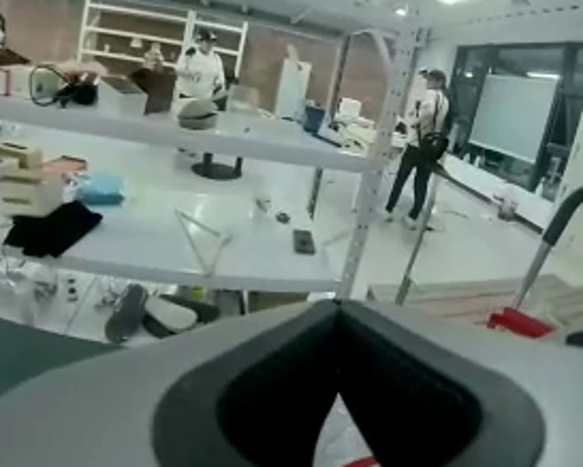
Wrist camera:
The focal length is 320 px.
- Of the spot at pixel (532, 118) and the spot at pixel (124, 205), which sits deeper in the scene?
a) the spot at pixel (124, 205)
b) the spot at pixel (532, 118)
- b
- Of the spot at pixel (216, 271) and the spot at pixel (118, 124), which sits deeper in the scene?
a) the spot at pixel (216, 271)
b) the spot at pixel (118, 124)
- a
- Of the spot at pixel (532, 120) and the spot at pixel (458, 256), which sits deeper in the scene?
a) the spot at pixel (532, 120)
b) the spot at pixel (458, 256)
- a
